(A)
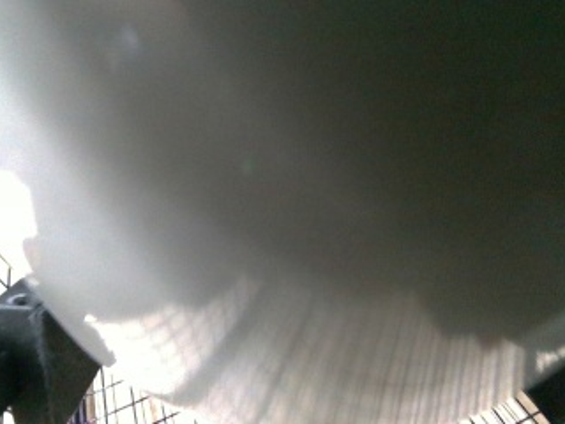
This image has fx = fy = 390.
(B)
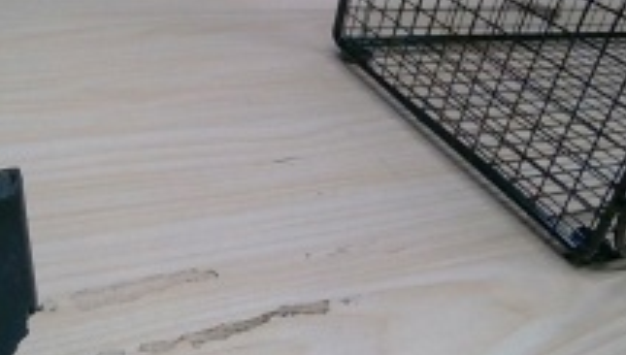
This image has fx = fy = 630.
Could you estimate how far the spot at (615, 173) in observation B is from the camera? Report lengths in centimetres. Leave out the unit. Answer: 32.7
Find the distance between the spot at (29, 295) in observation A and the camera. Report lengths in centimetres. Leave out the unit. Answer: 6.4
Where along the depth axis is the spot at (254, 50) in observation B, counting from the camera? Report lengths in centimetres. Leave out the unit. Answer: 39.2
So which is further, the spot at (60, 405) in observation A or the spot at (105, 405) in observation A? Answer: spot at (105, 405) in observation A
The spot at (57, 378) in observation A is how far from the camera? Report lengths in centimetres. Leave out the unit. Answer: 6.6
